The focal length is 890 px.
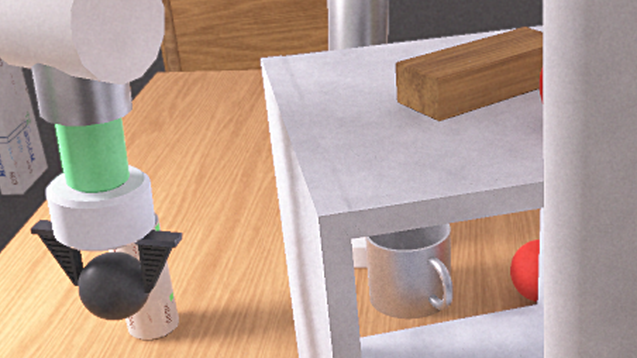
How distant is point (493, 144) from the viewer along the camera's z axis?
0.562 metres

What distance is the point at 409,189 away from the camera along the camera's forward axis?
0.515 m

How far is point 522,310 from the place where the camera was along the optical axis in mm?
904

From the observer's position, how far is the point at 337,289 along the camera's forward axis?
1.693 ft

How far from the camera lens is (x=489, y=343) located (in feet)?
2.822

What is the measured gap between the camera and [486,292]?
973 mm

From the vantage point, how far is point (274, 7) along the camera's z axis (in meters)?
1.929

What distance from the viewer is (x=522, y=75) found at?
62.8 cm
